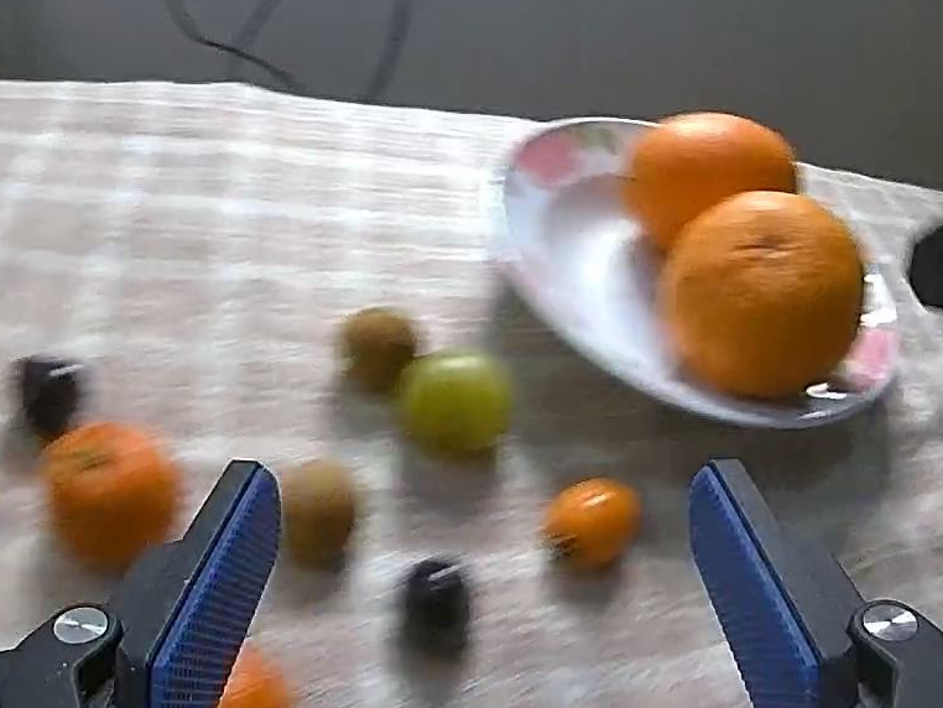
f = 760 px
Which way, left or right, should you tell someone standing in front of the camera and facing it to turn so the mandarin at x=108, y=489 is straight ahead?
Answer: Right
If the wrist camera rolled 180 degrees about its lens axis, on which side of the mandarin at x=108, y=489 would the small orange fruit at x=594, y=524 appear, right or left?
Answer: Left
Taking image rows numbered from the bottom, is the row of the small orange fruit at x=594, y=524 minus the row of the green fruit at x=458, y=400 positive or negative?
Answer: Negative
